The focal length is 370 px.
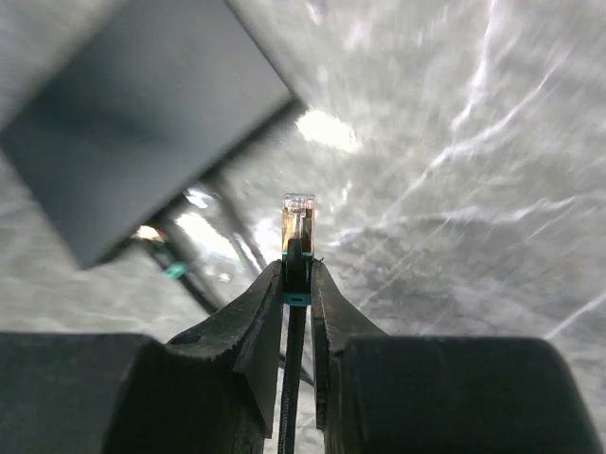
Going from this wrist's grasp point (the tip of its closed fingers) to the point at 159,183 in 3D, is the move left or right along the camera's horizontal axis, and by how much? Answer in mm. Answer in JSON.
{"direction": "left", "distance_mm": 75}

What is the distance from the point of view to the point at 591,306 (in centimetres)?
18.8

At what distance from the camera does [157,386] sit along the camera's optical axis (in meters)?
0.039

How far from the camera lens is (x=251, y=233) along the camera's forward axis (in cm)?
21.9

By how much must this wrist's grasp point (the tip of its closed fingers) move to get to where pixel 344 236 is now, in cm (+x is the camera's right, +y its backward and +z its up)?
(2.4, -5.9, 1.2)

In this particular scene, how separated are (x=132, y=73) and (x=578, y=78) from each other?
0.736 ft

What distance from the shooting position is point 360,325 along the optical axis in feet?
0.277

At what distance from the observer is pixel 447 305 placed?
0.202m

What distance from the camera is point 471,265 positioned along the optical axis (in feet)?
0.648

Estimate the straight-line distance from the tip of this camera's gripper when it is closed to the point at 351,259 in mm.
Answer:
66

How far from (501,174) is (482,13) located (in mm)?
81

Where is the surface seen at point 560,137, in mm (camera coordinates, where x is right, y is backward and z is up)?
(124, -183, 43)

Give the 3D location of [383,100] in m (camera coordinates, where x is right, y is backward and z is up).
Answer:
(0.039, -0.197, 0.066)

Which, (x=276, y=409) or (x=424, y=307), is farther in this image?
(x=276, y=409)

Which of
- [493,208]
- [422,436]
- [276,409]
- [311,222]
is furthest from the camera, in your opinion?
[276,409]

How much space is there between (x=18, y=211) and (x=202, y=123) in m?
0.158

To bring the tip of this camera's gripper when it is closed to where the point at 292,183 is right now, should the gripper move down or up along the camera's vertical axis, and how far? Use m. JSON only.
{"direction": "up", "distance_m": 0.042}

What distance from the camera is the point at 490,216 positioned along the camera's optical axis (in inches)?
7.60

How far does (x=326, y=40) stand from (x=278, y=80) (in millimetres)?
42

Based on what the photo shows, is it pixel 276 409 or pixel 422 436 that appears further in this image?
pixel 276 409

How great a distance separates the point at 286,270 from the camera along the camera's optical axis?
14.0 centimetres

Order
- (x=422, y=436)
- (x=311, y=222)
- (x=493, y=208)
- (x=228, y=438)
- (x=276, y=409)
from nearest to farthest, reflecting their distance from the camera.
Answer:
(x=422, y=436)
(x=228, y=438)
(x=311, y=222)
(x=493, y=208)
(x=276, y=409)

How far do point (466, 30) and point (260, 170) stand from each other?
0.129 meters

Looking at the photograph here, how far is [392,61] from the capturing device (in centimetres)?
19.4

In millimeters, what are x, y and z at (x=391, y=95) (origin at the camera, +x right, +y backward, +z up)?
(43, -196, 69)

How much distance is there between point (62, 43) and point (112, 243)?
0.132 meters
